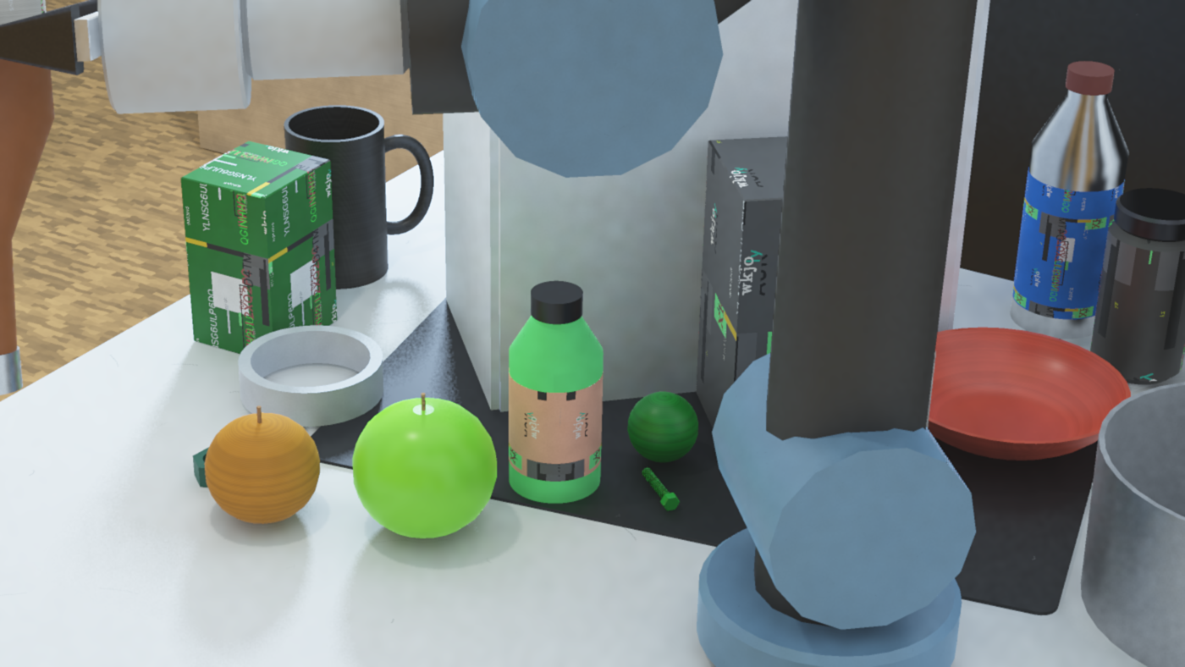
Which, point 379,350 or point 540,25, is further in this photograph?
point 379,350

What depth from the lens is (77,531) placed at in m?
1.158

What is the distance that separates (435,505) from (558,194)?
218mm

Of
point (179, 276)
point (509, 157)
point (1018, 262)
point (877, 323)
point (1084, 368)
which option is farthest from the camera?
point (179, 276)

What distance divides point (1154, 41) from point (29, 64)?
3.316 ft

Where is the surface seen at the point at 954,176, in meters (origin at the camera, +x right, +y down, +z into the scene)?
(0.168, -0.073, 0.940)

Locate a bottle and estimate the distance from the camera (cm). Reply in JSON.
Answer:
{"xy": [555, 399], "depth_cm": 115.8}

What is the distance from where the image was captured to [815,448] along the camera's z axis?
38.36 inches

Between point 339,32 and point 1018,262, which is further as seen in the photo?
point 1018,262

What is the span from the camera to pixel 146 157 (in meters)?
3.667

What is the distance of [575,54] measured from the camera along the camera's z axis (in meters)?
0.816

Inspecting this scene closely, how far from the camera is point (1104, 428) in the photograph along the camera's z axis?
1.094 m

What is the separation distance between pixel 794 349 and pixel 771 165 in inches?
9.87

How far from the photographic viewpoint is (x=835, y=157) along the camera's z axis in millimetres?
915

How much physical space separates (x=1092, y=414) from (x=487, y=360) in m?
0.380

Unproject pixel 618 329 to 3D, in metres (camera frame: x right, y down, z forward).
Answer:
(0.016, -0.002, 1.278)

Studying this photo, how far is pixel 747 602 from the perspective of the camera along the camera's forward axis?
3.424 feet

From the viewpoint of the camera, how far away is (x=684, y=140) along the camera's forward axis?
122.9 centimetres
